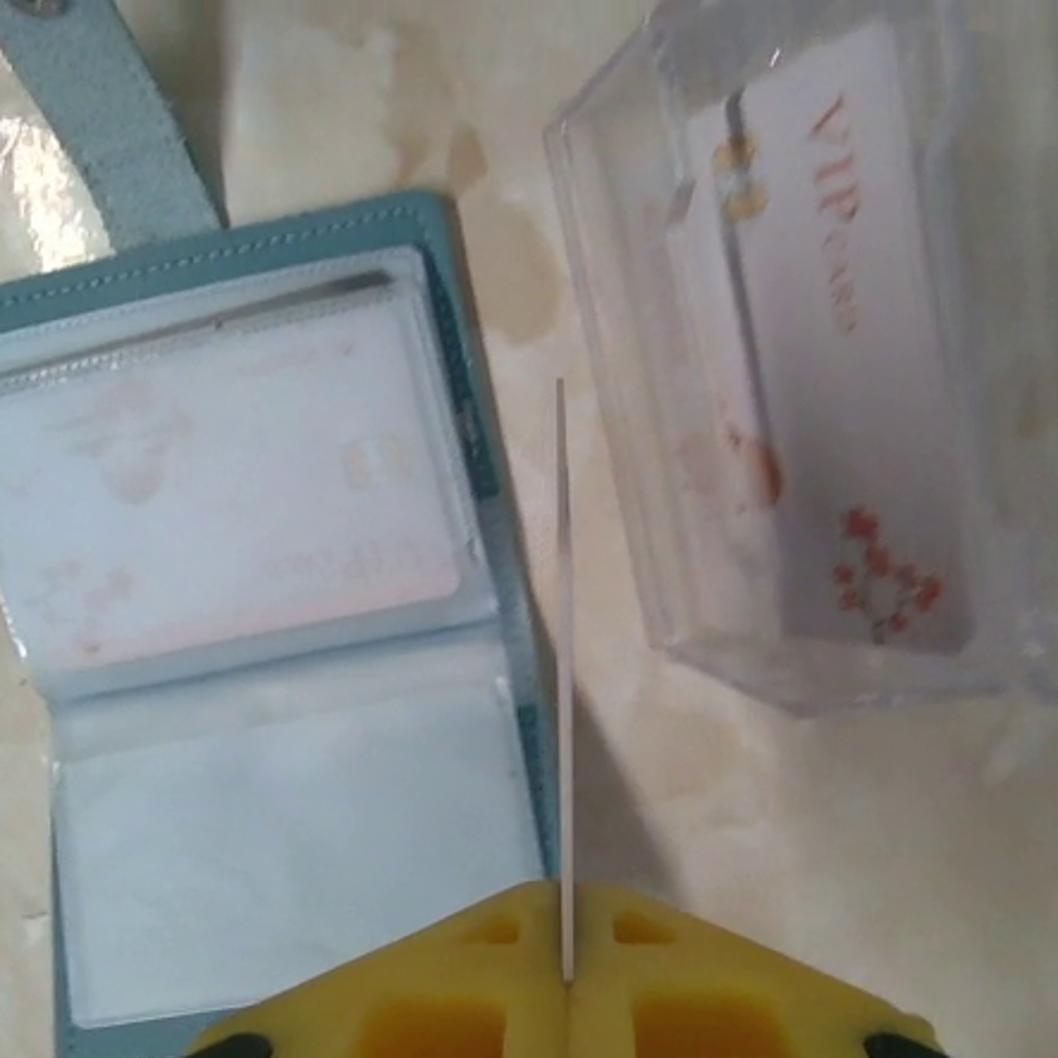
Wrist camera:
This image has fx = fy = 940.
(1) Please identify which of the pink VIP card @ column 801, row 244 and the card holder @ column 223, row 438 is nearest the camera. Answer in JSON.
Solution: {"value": "pink VIP card"}
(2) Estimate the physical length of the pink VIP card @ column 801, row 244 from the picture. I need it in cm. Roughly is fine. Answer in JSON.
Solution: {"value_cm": 9}
